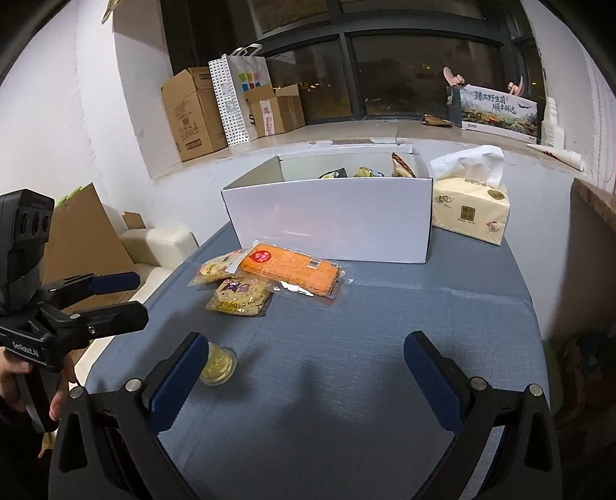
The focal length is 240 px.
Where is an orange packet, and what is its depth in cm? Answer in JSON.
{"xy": [293, 271], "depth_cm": 29.1}
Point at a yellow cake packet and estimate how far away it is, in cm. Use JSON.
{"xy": [218, 267], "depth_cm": 31.3}
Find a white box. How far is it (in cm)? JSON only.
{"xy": [331, 223], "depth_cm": 29.9}
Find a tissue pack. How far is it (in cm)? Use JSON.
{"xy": [470, 212], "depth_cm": 28.8}
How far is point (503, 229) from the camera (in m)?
0.260
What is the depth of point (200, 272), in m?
0.324
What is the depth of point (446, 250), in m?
0.301
